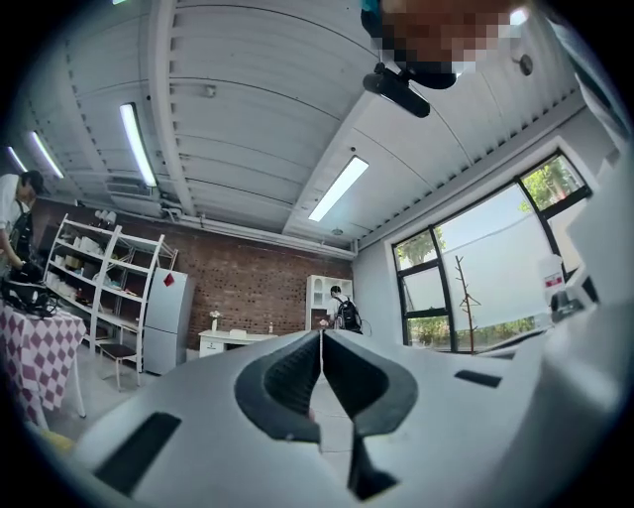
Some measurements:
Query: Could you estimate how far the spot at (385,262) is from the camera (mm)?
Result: approx. 2903 mm
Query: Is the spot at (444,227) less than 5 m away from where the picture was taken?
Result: yep
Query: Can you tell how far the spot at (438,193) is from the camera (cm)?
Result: approx. 190.5 cm
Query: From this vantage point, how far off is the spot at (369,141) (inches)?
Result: approx. 55.5 in
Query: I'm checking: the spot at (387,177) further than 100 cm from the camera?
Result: yep
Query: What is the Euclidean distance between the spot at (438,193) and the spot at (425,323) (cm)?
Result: approx. 224.8 cm
